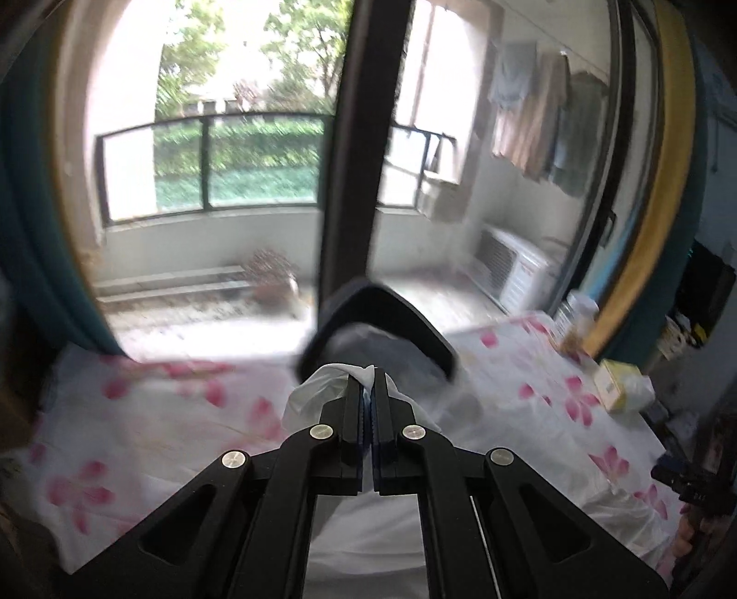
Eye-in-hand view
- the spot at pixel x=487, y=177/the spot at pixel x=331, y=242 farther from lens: The spot at pixel x=487, y=177
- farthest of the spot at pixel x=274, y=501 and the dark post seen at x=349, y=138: The dark post seen at x=349, y=138
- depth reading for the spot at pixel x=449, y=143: 70.8 in
